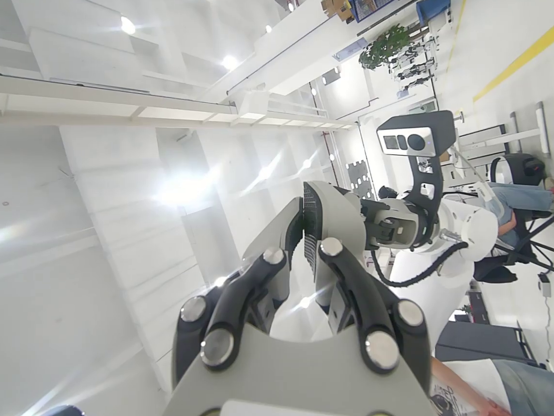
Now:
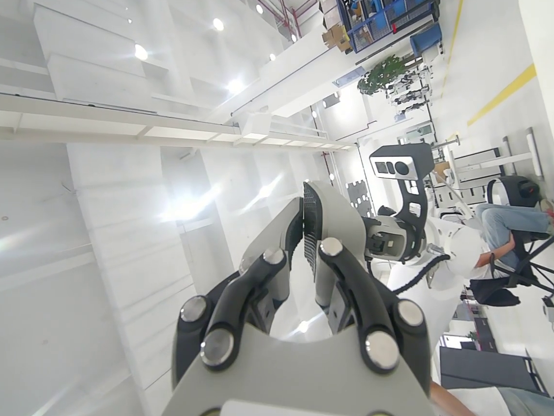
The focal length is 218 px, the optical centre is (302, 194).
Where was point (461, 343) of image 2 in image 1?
[455, 316]
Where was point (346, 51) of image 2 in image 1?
[347, 20]
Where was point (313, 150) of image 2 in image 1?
[313, 130]
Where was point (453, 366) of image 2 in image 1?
[448, 338]
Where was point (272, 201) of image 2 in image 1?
[272, 183]
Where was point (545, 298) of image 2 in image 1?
[540, 275]
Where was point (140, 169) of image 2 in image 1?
[137, 152]
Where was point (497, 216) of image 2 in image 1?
[500, 194]
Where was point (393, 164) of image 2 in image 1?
[406, 137]
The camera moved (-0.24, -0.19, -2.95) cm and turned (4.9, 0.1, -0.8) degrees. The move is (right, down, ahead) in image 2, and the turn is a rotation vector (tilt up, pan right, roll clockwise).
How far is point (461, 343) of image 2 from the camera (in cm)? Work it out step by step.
Match in image 1: (455, 316)
Lens distortion: small
With the camera's turn undone = (455, 316) rotated by (-4.9, -0.1, 0.8) degrees = (461, 344)
Disparity in y = 344 - 343 = 1 px, too small to triangulate
Estimated depth: about 448.5 cm
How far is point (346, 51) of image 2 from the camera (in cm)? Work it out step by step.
Match in image 1: (347, 20)
Lens distortion: small
With the camera's turn undone = (347, 20) rotated by (-4.9, -0.1, 0.8) degrees = (346, 49)
Disparity in y = 49 - 51 = -2 px, too small to triangulate
Estimated depth: about 473.5 cm
